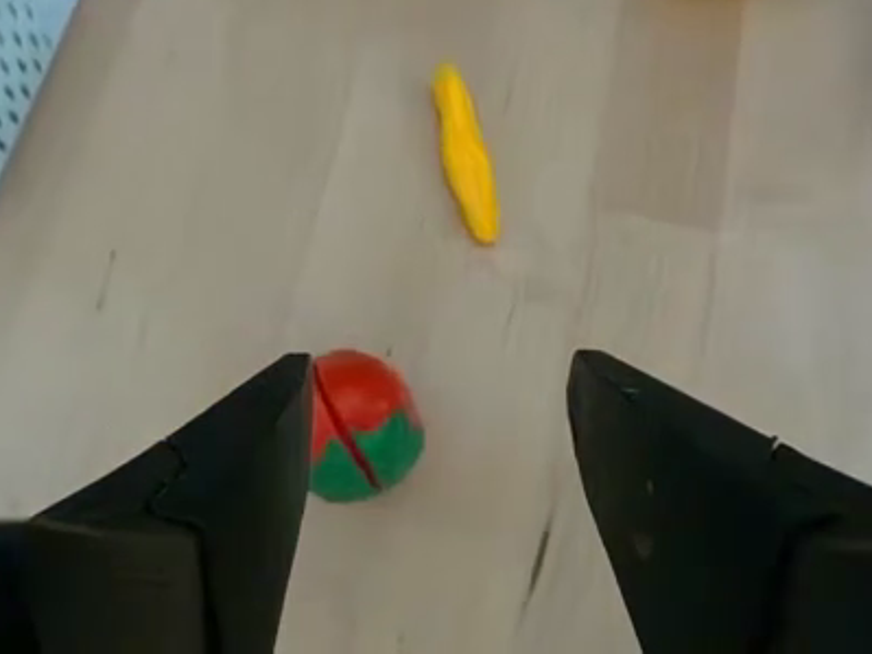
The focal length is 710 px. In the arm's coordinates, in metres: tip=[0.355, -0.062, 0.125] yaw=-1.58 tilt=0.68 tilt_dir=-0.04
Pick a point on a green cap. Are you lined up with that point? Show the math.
Green cap: pixel (361, 423)
Going straight down, the gripper lands at: (393, 443)
Error right in the picture ≈ -0.009 m
Error up in the picture ≈ 0.005 m
Picture right, in the arm's axes = (cos(yaw), sin(yaw)) = (cos(-1.58), sin(-1.58)) = (-0.009, -1.000)
Picture up, in the arm's axes = (-sin(yaw), cos(yaw)) = (1.000, -0.009)
Move = error right · picture right + error up · picture up = -0.009 · (-0.009, -1.000) + 0.005 · (1.000, -0.009) = (0.005, 0.009) m
Goal = tip + move = (0.355, -0.062) + (0.005, 0.009) = (0.360, -0.053) m
Distance to move = √(0.005² + 0.009²) = 0.010 m
Lined up (within 0.02 m)? 0.010 < 0.02, so yes
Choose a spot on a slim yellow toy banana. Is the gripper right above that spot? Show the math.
Slim yellow toy banana: pixel (466, 154)
Going straight down, the gripper lands at: (393, 443)
Error right in the picture ≈ 0.028 m
Error up in the picture ≈ 0.100 m
Picture right, in the arm's axes = (cos(yaw), sin(yaw)) = (cos(-1.58), sin(-1.58)) = (-0.009, -1.000)
Picture up, in the arm's axes = (-sin(yaw), cos(yaw)) = (1.000, -0.009)
Move = error right · picture right + error up · picture up = 0.028 · (-0.009, -1.000) + 0.100 · (1.000, -0.009) = (0.100, -0.029) m
Goal = tip + move = (0.355, -0.062) + (0.100, -0.029) = (0.455, -0.091) m
Distance to move = √(0.100² + (-0.029)²) = 0.104 m
Lined up (within 0.02 m)? 0.104 ≥ 0.02, so no
